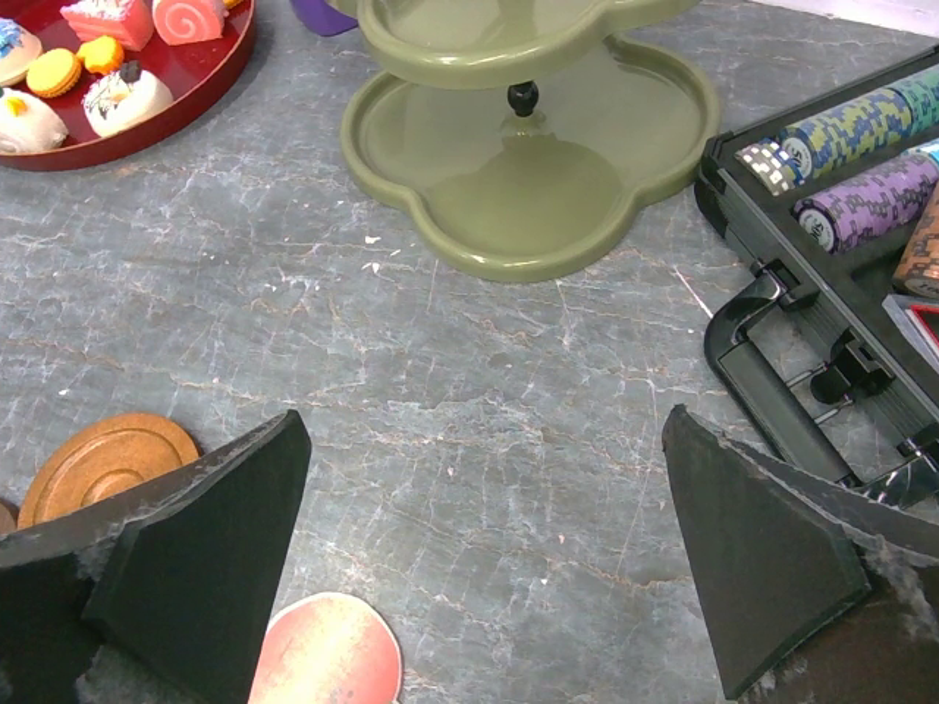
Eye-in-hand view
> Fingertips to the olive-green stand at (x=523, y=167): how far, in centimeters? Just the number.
34.8
